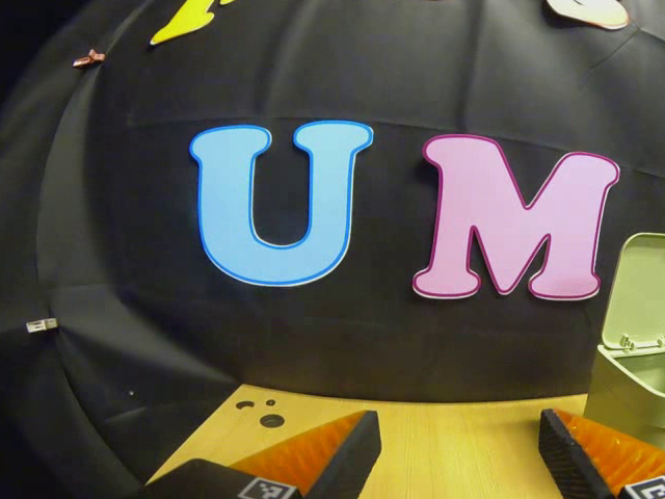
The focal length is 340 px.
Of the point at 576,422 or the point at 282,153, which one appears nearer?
the point at 576,422

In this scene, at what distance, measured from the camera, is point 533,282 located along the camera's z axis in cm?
50.1

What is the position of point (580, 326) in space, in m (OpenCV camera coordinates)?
(0.477, 0.177, 0.503)

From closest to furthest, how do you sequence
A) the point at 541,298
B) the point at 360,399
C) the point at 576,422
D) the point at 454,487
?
the point at 576,422 → the point at 454,487 → the point at 541,298 → the point at 360,399

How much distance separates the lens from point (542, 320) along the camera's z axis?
51.8 cm

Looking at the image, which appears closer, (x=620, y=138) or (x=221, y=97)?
(x=620, y=138)

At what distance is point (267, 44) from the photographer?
0.536 meters

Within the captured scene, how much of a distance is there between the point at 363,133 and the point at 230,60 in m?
0.356

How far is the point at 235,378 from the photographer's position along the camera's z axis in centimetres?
72.6

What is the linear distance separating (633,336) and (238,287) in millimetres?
696

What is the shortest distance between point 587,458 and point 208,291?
68.3 cm

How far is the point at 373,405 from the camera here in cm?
67.2

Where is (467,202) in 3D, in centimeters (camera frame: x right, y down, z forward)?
(21.4, -9.0, 50.4)

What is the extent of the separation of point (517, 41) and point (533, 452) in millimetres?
882

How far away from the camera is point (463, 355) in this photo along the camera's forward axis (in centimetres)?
57.3

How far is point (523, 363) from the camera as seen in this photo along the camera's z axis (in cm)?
55.1

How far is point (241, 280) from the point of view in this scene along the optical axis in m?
0.630

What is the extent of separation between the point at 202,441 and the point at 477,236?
706mm

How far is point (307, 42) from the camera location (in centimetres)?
51.9

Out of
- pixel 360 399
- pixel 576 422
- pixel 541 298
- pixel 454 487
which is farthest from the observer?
pixel 360 399

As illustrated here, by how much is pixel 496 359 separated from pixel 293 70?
2.426ft

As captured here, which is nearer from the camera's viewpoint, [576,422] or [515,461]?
[576,422]

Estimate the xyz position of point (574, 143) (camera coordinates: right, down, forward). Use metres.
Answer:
(0.398, -0.224, 0.439)
